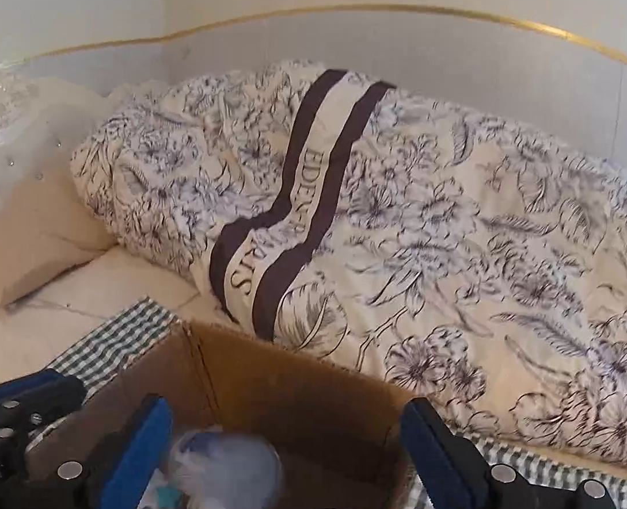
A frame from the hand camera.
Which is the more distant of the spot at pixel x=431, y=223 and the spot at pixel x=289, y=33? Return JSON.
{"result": "spot at pixel x=289, y=33"}

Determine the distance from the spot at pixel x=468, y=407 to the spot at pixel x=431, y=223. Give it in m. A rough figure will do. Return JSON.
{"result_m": 0.31}

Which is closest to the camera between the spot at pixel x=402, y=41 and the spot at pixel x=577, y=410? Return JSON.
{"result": "spot at pixel x=577, y=410"}

